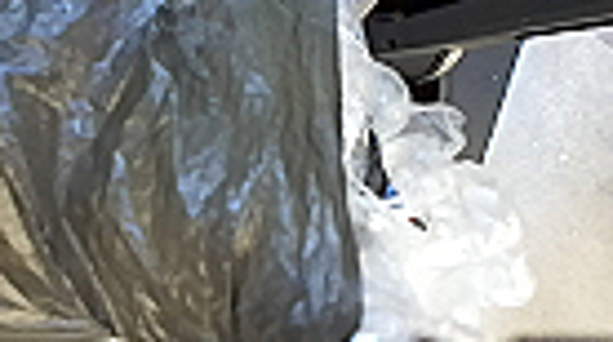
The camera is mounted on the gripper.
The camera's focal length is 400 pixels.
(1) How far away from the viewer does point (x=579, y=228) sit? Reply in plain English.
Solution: The scene depth at point (x=579, y=228) is 116.6 cm.
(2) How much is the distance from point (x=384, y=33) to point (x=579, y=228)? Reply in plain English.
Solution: Measured point to point, point (x=384, y=33) and point (x=579, y=228) are 117.7 cm apart.
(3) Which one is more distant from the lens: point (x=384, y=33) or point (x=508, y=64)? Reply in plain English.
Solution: Of the two, point (x=384, y=33) and point (x=508, y=64), the farther is point (x=508, y=64).
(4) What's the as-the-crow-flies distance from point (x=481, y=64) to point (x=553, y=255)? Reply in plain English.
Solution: The direct distance between point (x=481, y=64) and point (x=553, y=255) works out to 82.9 cm.
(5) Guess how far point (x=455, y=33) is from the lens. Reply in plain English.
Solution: As far as I can tell, point (x=455, y=33) is 22.7 cm from the camera.
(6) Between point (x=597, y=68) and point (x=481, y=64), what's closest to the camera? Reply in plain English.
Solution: Looking at point (x=597, y=68) and point (x=481, y=64), the camera sits closer to point (x=481, y=64).
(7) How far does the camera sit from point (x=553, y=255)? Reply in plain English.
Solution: From the viewpoint of this photo, point (x=553, y=255) is 113.9 cm away.
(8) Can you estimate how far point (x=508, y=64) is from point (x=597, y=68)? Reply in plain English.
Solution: In the real scene, point (x=597, y=68) and point (x=508, y=64) are separated by 73.4 cm, point to point.
